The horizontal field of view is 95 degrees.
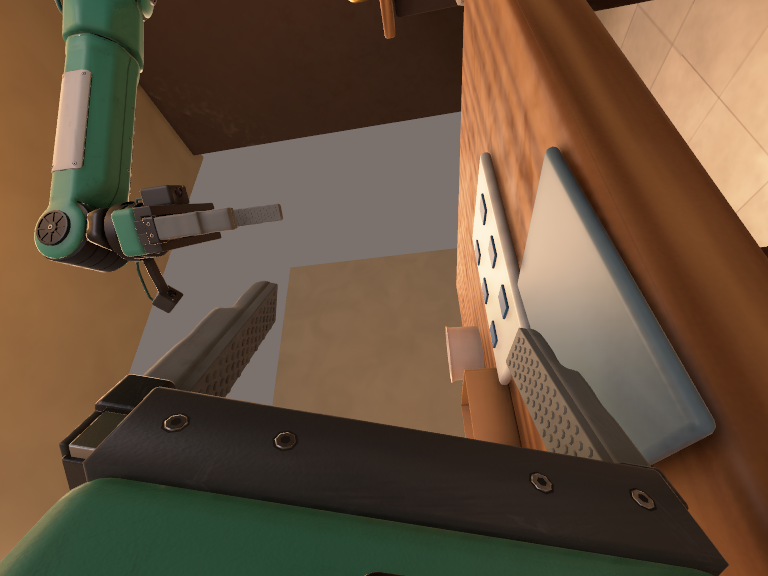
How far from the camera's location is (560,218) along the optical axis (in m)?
0.191

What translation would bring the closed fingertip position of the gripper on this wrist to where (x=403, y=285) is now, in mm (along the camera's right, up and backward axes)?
(226, 46, -4020)

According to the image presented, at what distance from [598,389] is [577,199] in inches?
3.62

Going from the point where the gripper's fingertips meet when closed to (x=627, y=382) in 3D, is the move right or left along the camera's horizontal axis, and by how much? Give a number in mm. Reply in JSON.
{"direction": "right", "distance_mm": 92}

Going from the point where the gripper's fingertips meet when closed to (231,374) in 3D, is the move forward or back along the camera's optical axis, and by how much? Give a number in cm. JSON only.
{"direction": "back", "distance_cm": 4.5}

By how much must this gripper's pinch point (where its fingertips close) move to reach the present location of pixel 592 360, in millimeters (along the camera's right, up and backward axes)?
(95, -18, -7)

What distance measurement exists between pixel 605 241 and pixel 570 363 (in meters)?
0.078

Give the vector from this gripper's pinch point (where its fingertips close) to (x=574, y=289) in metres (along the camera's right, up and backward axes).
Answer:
(0.093, 0.016, -0.019)

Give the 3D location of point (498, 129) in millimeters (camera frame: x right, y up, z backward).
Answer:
(111, 154, -342)

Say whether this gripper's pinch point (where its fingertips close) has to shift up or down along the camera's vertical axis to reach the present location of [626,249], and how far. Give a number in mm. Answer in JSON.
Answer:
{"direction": "up", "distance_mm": 33}

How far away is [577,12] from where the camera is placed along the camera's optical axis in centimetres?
23.7

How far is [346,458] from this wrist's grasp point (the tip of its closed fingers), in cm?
10.0

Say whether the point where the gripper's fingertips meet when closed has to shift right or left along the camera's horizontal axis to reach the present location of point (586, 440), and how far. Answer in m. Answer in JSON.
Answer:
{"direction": "right", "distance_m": 0.054}

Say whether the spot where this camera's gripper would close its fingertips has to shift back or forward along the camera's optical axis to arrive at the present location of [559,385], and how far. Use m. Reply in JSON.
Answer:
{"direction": "back", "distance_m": 0.040}

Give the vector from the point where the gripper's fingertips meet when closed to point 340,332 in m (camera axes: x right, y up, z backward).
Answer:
(-0.500, -0.489, -3.846)

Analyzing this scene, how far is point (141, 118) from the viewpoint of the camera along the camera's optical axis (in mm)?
2327

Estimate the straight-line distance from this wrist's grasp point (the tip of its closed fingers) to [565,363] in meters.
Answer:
0.113

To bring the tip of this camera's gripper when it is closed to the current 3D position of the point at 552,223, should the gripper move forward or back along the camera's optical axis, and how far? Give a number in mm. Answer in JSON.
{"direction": "forward", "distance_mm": 40}

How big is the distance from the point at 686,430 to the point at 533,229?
155 millimetres

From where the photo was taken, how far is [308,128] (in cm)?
265.1
